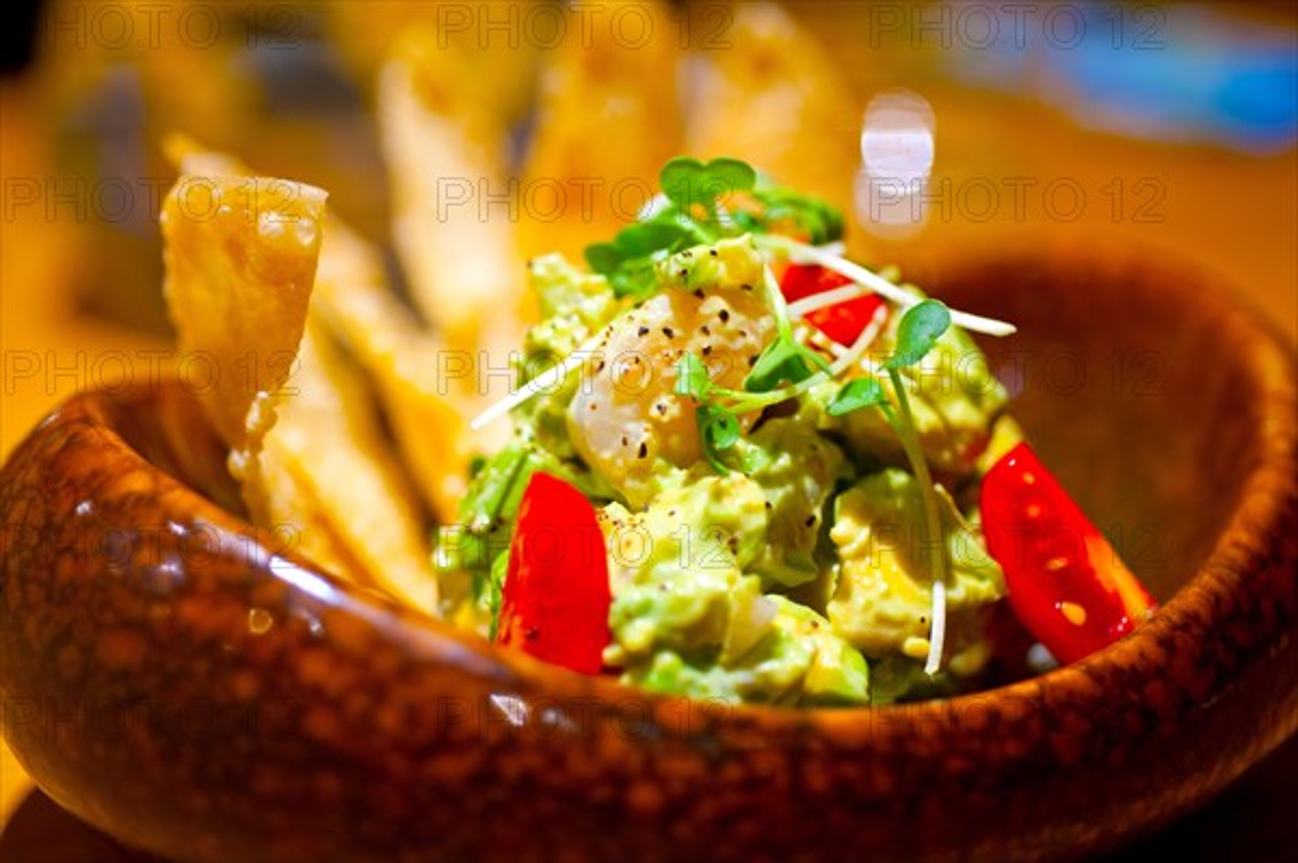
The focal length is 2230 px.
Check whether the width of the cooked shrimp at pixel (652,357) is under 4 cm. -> Yes.
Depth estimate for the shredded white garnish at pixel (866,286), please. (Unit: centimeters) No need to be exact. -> Looks like 28 cm.
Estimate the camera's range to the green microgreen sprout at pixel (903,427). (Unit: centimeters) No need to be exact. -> It's about 26 cm away.
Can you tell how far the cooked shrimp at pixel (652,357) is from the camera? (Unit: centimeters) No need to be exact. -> Roughly 26 cm from the viewpoint.
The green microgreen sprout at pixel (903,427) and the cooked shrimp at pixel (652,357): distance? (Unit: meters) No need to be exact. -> Estimated: 0.03 m.
